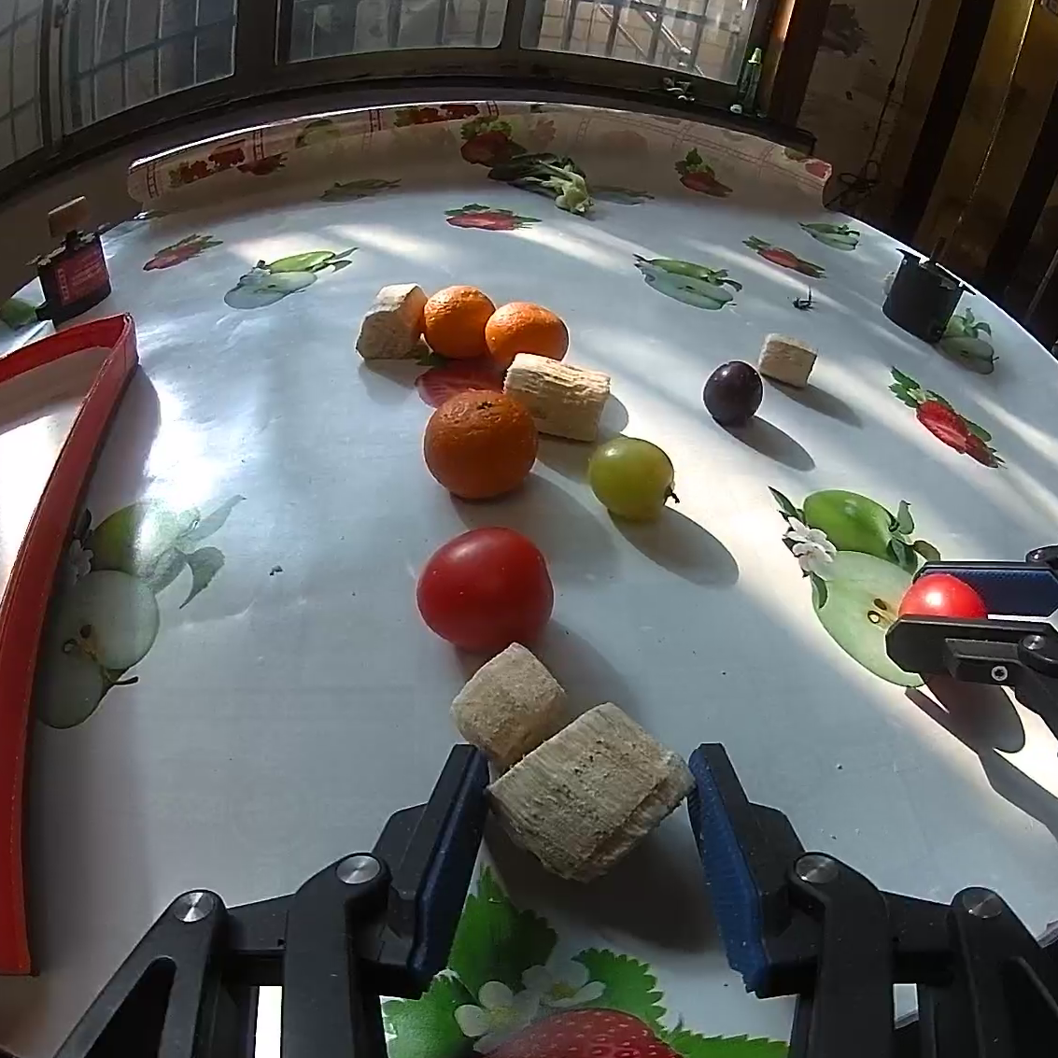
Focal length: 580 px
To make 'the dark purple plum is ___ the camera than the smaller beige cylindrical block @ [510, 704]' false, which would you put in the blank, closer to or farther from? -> closer to
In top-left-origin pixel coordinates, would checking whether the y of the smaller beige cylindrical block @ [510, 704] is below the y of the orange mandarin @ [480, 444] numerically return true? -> no
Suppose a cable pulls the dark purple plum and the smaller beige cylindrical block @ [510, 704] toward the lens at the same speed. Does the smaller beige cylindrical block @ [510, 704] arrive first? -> yes
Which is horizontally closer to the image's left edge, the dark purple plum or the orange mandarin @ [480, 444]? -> the orange mandarin
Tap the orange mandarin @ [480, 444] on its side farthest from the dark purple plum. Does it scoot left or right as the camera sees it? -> right
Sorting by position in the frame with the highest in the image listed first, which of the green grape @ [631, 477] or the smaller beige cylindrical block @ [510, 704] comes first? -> the green grape
